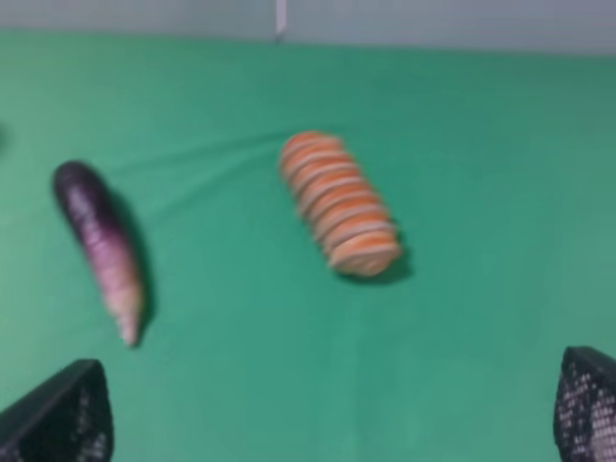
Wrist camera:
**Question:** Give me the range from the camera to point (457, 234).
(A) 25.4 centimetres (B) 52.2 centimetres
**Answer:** (B) 52.2 centimetres

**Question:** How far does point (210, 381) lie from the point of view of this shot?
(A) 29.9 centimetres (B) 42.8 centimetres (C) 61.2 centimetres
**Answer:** (B) 42.8 centimetres

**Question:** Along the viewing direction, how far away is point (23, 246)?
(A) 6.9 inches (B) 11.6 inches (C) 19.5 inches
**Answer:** (C) 19.5 inches

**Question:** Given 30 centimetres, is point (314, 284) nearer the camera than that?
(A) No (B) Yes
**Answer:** (A) No

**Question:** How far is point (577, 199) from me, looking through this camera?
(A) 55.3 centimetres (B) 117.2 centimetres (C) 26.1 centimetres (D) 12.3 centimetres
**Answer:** (A) 55.3 centimetres

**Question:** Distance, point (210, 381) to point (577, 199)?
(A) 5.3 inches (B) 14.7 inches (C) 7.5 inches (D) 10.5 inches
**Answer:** (B) 14.7 inches

